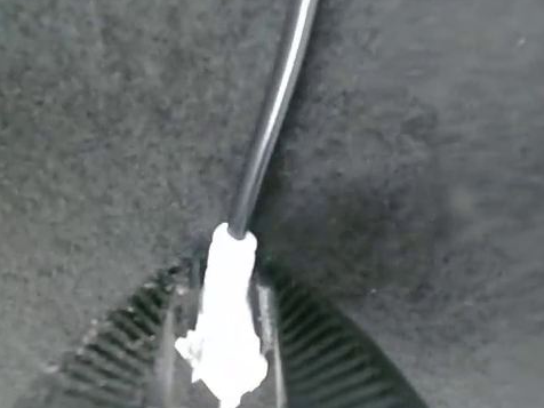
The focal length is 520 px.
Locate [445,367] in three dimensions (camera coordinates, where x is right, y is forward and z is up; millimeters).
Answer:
(44, 135, -42)

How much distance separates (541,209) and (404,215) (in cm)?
2.7

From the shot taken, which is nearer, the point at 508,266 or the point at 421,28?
the point at 421,28

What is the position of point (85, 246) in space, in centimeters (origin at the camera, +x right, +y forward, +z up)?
(-4.3, 11.7, -1.0)

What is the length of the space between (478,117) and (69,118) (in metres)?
0.077

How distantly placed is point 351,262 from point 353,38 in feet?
0.163

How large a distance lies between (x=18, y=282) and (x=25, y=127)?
0.143ft

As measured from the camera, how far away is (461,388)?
0.139 metres

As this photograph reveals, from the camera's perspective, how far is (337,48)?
9.1 centimetres

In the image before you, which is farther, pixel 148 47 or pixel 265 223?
pixel 265 223

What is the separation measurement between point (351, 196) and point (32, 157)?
0.216 ft

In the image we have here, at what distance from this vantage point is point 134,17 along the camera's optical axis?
8.9 cm

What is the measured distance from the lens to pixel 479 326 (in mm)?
127

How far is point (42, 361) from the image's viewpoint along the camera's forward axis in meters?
0.140

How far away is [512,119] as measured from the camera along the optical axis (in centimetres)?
9.7

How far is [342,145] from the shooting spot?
10.1 cm

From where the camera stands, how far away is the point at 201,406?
148mm

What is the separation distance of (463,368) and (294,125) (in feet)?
0.264

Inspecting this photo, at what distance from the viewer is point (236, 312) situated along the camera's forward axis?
0.115 m

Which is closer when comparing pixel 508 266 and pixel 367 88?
pixel 367 88

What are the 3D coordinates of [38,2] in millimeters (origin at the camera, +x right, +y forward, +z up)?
(-40, 88, 34)
